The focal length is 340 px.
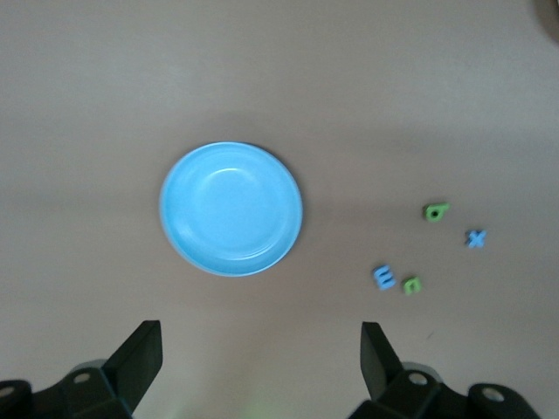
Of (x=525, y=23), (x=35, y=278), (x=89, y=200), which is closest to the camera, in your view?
(x=525, y=23)

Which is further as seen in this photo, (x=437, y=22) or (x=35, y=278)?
(x=35, y=278)

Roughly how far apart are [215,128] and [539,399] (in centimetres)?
73.4

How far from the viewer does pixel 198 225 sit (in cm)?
50.9

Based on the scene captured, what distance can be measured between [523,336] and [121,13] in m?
0.784

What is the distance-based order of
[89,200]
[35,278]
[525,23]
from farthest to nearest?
[35,278]
[89,200]
[525,23]

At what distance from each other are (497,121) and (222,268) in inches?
17.49

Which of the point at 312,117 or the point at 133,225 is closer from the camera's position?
the point at 312,117

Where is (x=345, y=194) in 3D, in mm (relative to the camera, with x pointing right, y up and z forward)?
(92, 28, 496)

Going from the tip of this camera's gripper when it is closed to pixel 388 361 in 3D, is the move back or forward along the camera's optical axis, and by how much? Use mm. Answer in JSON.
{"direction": "back", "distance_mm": 48}

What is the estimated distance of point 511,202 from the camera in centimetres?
49.7

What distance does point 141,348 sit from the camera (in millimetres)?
129

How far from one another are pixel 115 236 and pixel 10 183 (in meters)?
0.169

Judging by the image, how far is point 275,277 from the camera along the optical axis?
0.539 metres

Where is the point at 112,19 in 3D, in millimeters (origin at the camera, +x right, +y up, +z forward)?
(-219, 250, 433)

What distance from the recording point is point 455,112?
45.9 centimetres

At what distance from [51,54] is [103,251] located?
287 millimetres

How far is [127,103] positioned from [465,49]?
1.500 feet

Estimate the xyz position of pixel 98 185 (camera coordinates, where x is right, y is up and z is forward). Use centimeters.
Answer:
(-27.3, 4.1, 50.0)

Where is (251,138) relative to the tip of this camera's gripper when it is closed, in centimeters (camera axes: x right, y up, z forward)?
(-3.2, 16.7, 31.1)

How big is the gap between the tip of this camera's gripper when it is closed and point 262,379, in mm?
500

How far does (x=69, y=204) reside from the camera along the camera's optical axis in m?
0.509

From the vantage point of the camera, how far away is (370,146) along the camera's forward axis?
47.5 centimetres

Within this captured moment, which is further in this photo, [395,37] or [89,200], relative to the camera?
[89,200]

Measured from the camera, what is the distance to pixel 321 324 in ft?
1.855

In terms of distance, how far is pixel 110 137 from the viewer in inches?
18.82

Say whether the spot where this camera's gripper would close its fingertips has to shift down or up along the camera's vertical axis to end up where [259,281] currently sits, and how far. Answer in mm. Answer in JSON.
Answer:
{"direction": "down", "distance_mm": 47}
